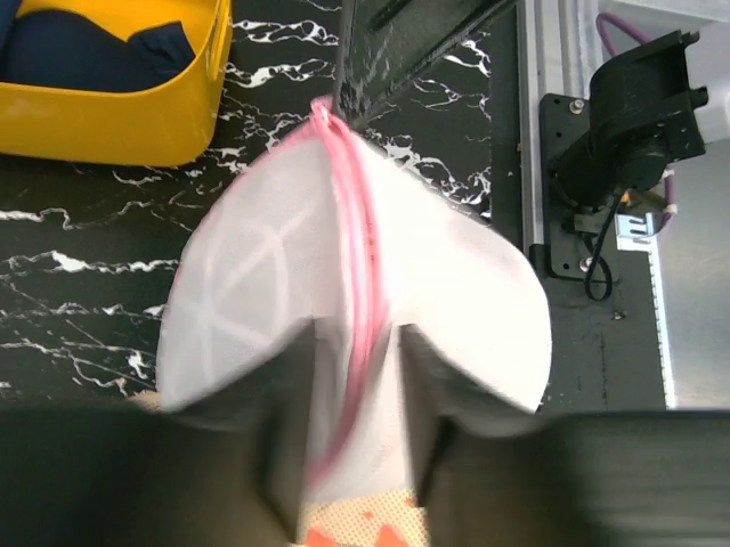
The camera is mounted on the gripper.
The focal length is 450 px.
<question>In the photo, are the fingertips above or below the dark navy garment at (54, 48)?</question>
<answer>below</answer>
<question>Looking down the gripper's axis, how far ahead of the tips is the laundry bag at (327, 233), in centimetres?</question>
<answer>approx. 3.0 cm</answer>
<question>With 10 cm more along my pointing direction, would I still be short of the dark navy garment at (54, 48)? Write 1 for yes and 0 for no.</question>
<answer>1</answer>
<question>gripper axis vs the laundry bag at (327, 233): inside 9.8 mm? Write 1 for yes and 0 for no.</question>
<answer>0</answer>
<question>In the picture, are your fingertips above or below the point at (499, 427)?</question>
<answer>above</answer>
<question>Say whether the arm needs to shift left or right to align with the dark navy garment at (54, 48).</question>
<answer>left</answer>
